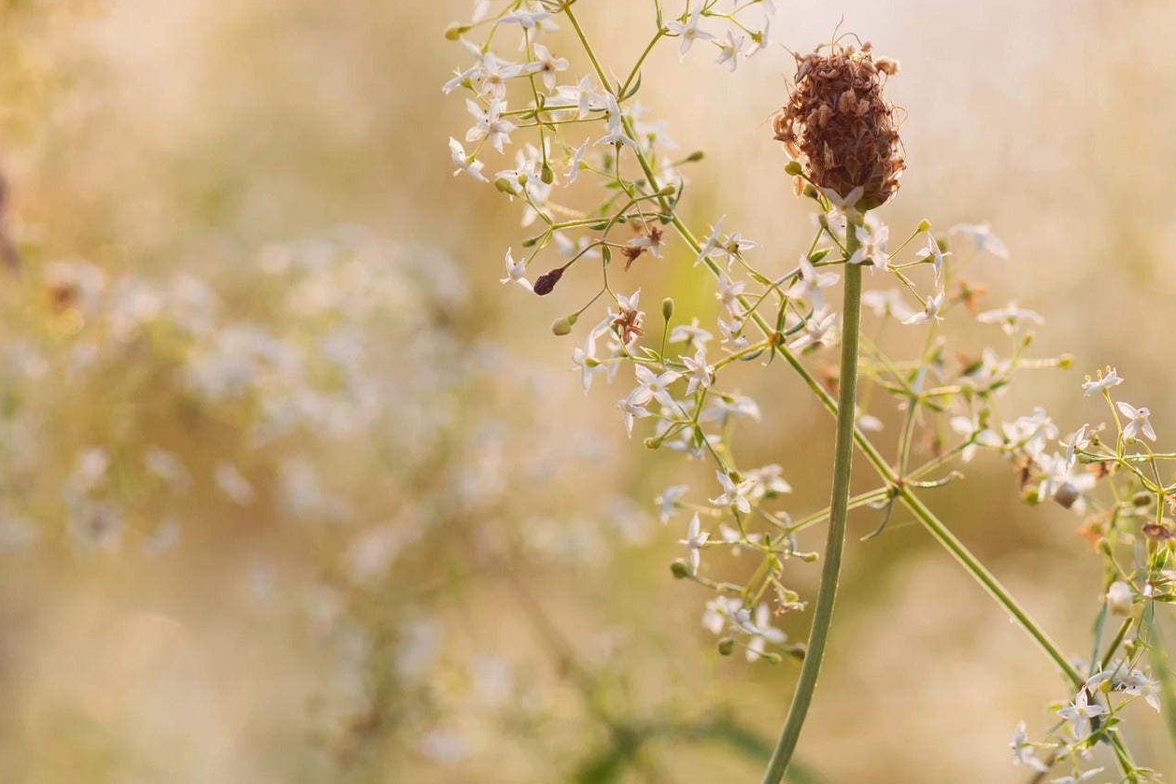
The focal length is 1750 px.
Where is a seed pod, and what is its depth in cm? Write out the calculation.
Pixel: (843, 125)
Endpoints: (824, 44), (865, 208)
Size in pixels = √((865 − 824)² + (208 − 44)²) = 169 px
True size ≈ 1.5 cm
Depth = focal length × true size ÷ size in pixels = 1750 × 1.5 ÷ 169 = 15.5 cm
